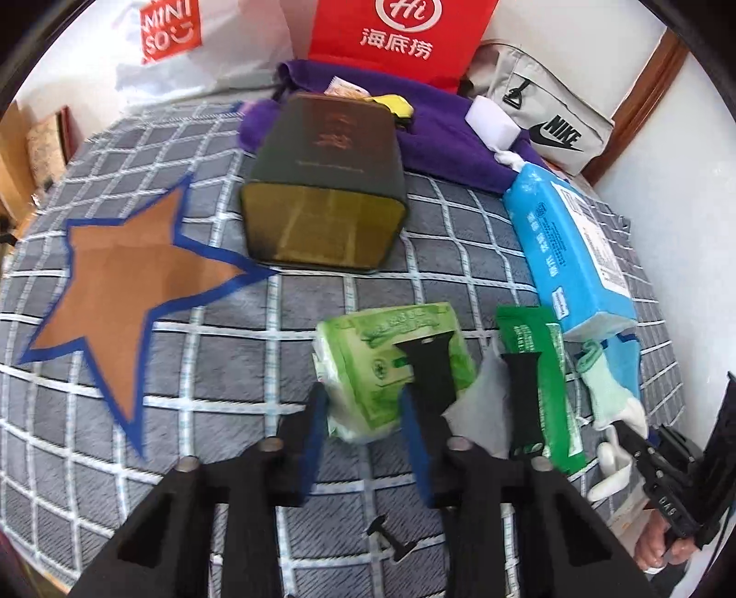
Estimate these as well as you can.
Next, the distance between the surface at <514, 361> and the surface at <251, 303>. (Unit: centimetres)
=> 15.8
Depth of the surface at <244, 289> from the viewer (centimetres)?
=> 14.7
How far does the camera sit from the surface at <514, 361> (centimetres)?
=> 15.6
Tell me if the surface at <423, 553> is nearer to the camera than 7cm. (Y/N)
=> N
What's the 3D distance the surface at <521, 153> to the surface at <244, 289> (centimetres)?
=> 39.3
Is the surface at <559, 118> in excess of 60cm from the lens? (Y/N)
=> N
